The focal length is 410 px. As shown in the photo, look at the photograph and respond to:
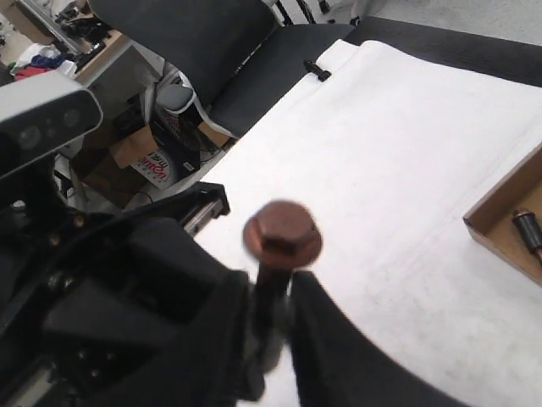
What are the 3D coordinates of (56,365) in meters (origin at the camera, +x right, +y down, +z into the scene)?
(-0.081, 0.068, 0.158)

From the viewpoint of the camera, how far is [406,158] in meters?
0.53

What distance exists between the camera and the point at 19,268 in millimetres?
171

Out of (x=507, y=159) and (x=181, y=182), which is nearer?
(x=507, y=159)

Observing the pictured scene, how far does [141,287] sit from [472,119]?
0.46 meters

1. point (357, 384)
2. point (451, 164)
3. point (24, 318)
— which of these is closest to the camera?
point (357, 384)

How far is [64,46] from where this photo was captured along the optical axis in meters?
1.76

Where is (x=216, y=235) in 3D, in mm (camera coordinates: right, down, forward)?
(-86, 79, 645)

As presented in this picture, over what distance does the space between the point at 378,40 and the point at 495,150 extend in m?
0.33

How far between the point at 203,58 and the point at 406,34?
37.32 inches

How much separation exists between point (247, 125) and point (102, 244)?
1173 mm

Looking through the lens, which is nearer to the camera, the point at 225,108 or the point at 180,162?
the point at 225,108

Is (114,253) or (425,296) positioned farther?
(425,296)

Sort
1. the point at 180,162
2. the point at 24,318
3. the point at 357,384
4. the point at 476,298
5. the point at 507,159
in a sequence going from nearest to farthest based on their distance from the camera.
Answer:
1. the point at 357,384
2. the point at 24,318
3. the point at 476,298
4. the point at 507,159
5. the point at 180,162

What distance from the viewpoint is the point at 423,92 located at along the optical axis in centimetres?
58.3

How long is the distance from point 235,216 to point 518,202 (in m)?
0.38

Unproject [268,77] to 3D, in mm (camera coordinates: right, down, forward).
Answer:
(-10, -370, 1437)

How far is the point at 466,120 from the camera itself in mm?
518

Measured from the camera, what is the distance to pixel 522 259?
1.279ft

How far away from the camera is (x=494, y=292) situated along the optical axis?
1.276ft

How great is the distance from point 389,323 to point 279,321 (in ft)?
1.15

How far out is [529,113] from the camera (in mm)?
477

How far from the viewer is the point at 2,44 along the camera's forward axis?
9.499ft
